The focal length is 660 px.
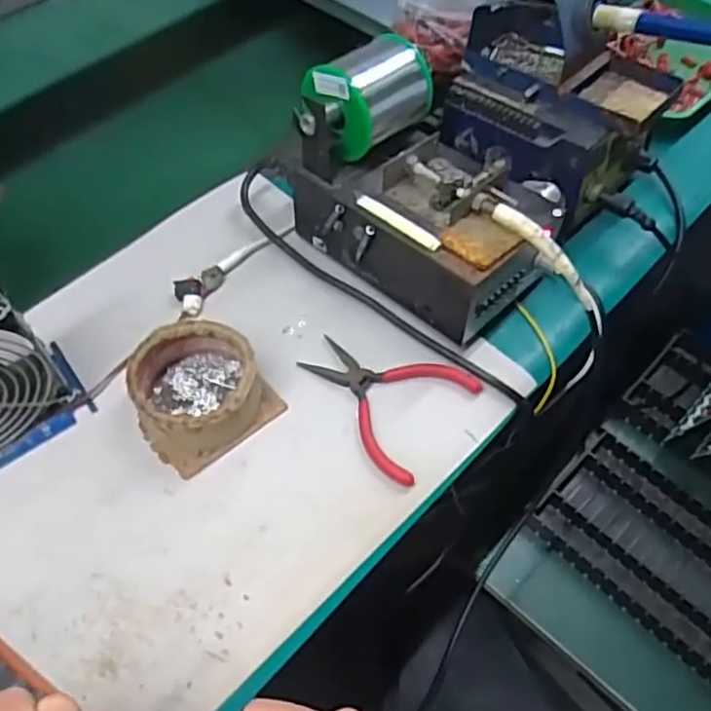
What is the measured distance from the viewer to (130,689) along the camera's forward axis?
1.226ft

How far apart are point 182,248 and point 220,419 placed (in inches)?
7.81

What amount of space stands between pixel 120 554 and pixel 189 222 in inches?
11.25

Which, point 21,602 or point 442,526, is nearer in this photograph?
point 21,602

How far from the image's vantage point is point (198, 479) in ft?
1.452

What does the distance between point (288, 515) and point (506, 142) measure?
345 millimetres

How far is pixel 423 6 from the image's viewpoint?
0.567 m

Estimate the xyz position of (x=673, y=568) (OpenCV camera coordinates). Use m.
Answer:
(0.323, 0.216, 0.672)

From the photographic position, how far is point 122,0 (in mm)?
784

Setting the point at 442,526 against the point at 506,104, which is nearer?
the point at 506,104

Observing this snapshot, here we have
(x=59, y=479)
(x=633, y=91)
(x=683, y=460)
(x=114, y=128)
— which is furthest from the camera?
(x=683, y=460)

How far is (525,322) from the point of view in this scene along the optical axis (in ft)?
1.681

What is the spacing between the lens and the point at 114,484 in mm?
443

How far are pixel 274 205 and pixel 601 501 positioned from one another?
0.464 meters

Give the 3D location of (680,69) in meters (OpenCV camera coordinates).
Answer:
(0.333, -0.293, 0.679)

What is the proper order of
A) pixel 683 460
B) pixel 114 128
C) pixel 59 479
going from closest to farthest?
pixel 59 479
pixel 114 128
pixel 683 460

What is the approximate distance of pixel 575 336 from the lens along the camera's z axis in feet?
1.651

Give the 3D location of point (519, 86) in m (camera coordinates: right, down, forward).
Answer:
(0.130, -0.214, 0.525)

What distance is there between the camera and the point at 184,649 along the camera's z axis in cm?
38.5

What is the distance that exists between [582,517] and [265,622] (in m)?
0.409

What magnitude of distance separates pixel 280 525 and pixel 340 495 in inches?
1.73

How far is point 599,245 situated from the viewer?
0.558 meters

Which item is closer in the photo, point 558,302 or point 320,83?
point 320,83
